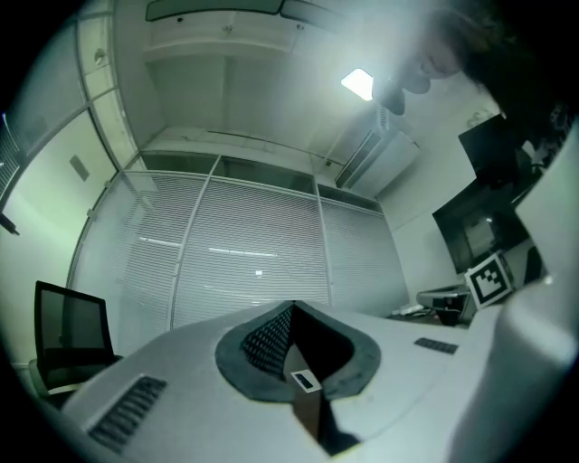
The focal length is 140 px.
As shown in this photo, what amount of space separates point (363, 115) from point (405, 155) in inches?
35.40

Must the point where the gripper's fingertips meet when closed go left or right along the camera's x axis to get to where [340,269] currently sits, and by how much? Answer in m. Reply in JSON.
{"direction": "right", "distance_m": 0.488}

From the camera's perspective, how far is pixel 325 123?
1771 mm

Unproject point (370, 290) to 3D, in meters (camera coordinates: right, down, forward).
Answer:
(0.866, 0.651, 1.331)

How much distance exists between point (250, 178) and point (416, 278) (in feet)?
8.227

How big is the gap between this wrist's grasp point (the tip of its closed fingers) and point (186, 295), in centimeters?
113.4

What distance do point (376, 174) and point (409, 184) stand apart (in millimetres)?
594

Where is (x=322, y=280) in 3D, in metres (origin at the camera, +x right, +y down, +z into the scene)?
(0.283, 0.457, 1.227)

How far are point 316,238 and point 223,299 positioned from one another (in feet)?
3.381

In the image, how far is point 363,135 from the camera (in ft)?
6.148

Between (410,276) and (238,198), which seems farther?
(410,276)

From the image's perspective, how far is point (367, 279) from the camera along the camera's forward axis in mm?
1385

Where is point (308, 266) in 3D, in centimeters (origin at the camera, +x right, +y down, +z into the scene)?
(14.6, 31.8, 124.6)

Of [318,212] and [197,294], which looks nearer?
[197,294]

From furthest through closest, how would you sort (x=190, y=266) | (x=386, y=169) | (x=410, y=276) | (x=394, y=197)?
1. (x=394, y=197)
2. (x=386, y=169)
3. (x=410, y=276)
4. (x=190, y=266)

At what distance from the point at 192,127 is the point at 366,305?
357.1 cm

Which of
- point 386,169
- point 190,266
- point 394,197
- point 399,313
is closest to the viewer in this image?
point 190,266

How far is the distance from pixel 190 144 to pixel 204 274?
1.850 meters

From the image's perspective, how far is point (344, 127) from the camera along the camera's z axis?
1.810 m

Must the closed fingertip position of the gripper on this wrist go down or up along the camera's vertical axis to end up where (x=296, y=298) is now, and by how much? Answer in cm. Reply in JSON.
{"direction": "down", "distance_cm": 50.4}

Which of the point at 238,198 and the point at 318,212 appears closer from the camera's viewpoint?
the point at 238,198

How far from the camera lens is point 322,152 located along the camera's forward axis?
7.375ft

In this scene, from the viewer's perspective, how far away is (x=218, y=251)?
1.039 meters

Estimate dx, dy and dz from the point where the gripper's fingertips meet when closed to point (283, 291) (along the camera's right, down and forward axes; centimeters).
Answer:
(-8.0, 43.7, 96.1)

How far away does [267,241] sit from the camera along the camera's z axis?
1.226m

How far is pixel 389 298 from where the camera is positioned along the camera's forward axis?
1357 mm

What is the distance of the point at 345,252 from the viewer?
4.772 ft
